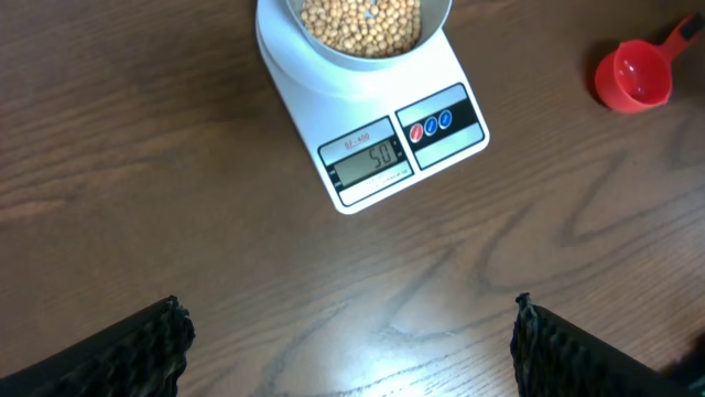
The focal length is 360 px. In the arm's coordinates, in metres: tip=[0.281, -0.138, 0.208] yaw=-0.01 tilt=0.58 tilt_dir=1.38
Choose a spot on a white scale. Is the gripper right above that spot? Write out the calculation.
White scale: at (390, 121)
Where the gripper would land: (325, 264)
Gap right in the picture ~ 0.052 m
Gap up in the picture ~ 0.121 m
Picture right, in the arm's axes = (cos(yaw), sin(yaw)) = (cos(-0.01), sin(-0.01)) = (1.000, -0.010)
Picture up, in the arm's axes = (-sin(yaw), cos(yaw)) = (0.010, 1.000)
Move = gap right * picture right + gap up * picture up = 0.052 * (1.000, -0.010) + 0.121 * (0.010, 1.000) = (0.053, 0.120) m
Target = tip + move = (0.281, -0.138) + (0.053, 0.120) = (0.334, -0.018) m
Distance to move = sqrt(0.053**2 + 0.120**2) = 0.131 m
Lined up (within 0.02 m)? 0.131 >= 0.02, so no
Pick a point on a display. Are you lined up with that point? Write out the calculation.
Display: at (376, 158)
Where the gripper would land: (325, 264)
Gap right in the picture ~ 0.040 m
Gap up in the picture ~ 0.090 m
Picture right, in the arm's axes = (cos(yaw), sin(yaw)) = (cos(-0.01), sin(-0.01)) = (1.000, -0.010)
Picture up, in the arm's axes = (-sin(yaw), cos(yaw)) = (0.010, 1.000)
Move = gap right * picture right + gap up * picture up = 0.040 * (1.000, -0.010) + 0.090 * (0.010, 1.000) = (0.041, 0.090) m
Target = tip + move = (0.281, -0.138) + (0.041, 0.090) = (0.322, -0.048) m
Distance to move = sqrt(0.041**2 + 0.090**2) = 0.099 m
Lined up (within 0.02 m)? 0.099 >= 0.02, so no
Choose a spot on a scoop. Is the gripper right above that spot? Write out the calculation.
Scoop: at (632, 75)
Where the gripper would land: (325, 264)
Gap right in the picture ~ 0.290 m
Gap up in the picture ~ 0.179 m
Picture right, in the arm's axes = (cos(yaw), sin(yaw)) = (cos(-0.01), sin(-0.01)) = (1.000, -0.010)
Picture up, in the arm's axes = (-sin(yaw), cos(yaw)) = (0.010, 1.000)
Move = gap right * picture right + gap up * picture up = 0.290 * (1.000, -0.010) + 0.179 * (0.010, 1.000) = (0.292, 0.176) m
Target = tip + move = (0.281, -0.138) + (0.292, 0.176) = (0.573, 0.038) m
Distance to move = sqrt(0.292**2 + 0.176**2) = 0.341 m
Lined up (within 0.02 m)? 0.341 >= 0.02, so no
